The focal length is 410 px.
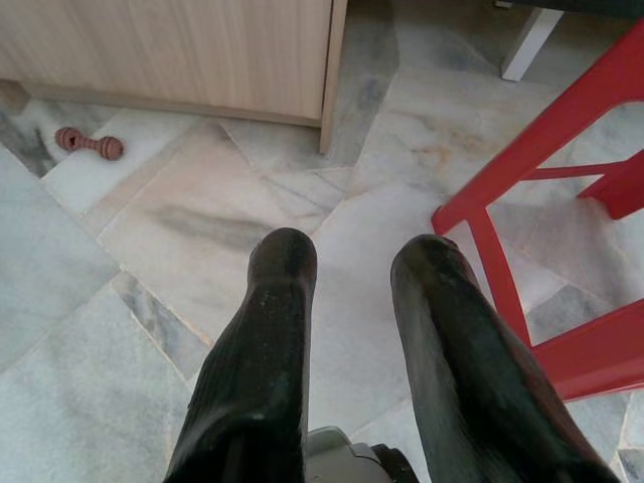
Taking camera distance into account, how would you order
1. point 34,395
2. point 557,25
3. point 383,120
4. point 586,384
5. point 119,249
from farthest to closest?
1. point 557,25
2. point 383,120
3. point 119,249
4. point 34,395
5. point 586,384

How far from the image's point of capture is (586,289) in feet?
2.263

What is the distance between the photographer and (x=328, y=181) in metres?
0.732

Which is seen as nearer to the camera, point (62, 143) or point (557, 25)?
point (62, 143)

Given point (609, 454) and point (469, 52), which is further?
point (469, 52)

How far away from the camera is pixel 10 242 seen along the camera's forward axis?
0.637m

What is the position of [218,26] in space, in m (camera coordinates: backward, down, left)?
(-0.520, -0.276, 0.137)

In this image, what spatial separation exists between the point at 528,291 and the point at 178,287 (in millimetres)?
565

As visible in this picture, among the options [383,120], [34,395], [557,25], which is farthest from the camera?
[557,25]

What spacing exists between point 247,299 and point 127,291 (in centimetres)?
62.0

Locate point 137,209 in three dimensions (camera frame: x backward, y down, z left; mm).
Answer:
(-676, -54, 312)

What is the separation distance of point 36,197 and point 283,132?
16.86 inches

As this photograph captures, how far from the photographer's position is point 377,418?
573 millimetres

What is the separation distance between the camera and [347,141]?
77.3cm

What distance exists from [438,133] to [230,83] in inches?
16.19

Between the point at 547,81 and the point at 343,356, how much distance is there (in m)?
0.755

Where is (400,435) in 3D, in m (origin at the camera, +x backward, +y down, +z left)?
(-0.566, 0.266, -0.103)

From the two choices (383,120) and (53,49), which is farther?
(383,120)

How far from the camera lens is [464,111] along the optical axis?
83.7 cm

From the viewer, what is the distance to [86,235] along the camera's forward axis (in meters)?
0.651

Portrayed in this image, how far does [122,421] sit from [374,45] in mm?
839

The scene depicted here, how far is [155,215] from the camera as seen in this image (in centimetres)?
67.5

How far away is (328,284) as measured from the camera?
2.140 feet
